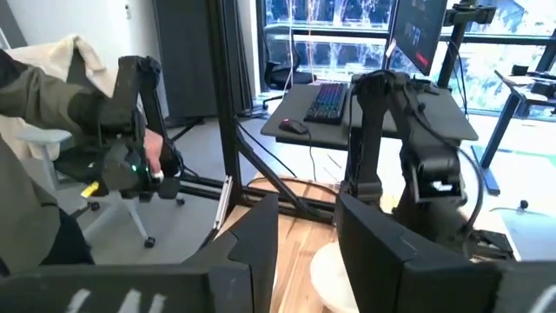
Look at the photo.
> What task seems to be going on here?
Someone seems to be operating or setting up robotic equipment at a wooden work surface, though the exact task isn't clear.
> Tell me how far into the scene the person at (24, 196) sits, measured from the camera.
72.2 cm
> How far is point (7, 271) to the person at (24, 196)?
18.1 cm
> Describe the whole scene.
This looks like a bright office or lab with large windows, a dark desk holding a keyboard and mouse, and a monitor above it. Black robotic equipment and cables stand around a wooden surface, with a round white object partly visible between the gripper's dark jaws. On the left, someone's arm is beside another black device, with office chairs in the background.
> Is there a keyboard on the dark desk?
Yes, there is.
